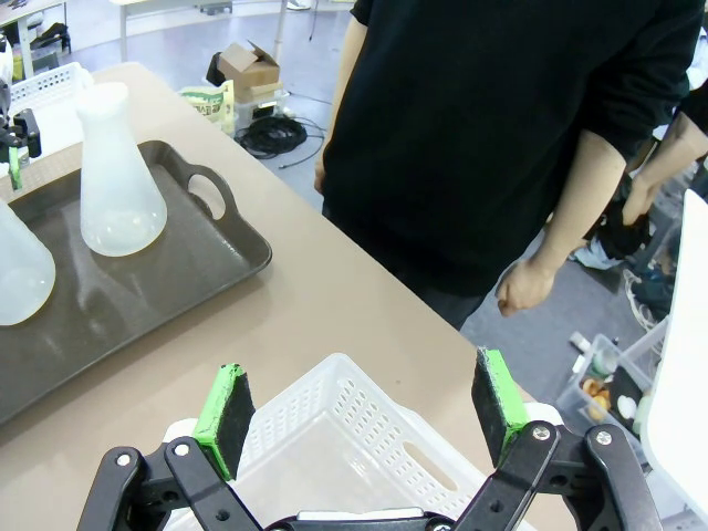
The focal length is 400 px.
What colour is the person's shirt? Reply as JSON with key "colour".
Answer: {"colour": "black"}
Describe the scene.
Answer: Two gripper fingers reach over a beige table that holds a white perforated basket and a dark tray with translucent flasks. A person in dark clothing stands on the far side of the table. Behind them, a cardboard box, cables and storage bins sit on the floor.
How much more distant than the white basket at x=332, y=449 is the spot at pixel x=630, y=383?
Answer: 95.6cm
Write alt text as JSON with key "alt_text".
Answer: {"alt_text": "Robot gripper above a table with a basket and a tray of flasks, with a person standing nearby"}
